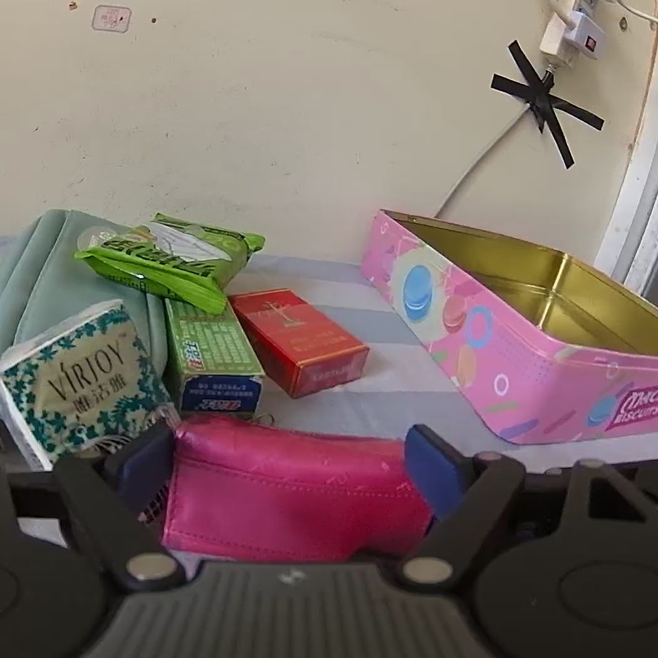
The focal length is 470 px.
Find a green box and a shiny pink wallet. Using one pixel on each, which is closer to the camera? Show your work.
Green box: at (215, 370), depth ≈ 21.7 cm
Shiny pink wallet: at (257, 492), depth ≈ 14.2 cm
Comparison: 14.2 < 21.7
Closer to the camera: shiny pink wallet
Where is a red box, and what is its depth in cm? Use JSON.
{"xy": [302, 348], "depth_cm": 27.1}
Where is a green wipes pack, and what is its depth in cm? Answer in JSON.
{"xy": [170, 257], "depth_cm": 26.5}
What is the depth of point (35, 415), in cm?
13.3
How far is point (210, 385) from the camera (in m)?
0.22
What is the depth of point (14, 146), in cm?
36.5
